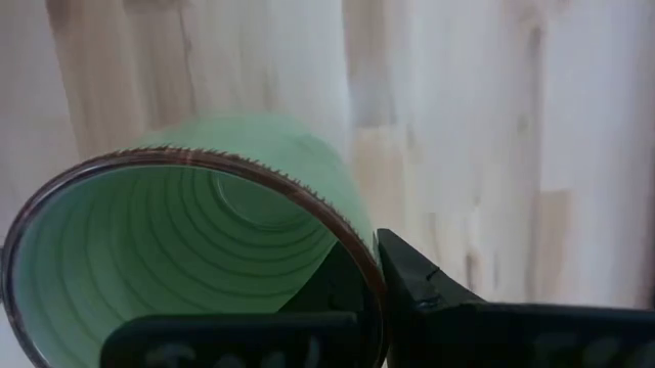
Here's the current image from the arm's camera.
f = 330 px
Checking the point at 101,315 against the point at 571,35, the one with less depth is the point at 101,315.
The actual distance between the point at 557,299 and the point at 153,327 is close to three hundred four millimetres.
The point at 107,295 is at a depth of one hundred sixteen millimetres.
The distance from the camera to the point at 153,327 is thirty-five millimetres.
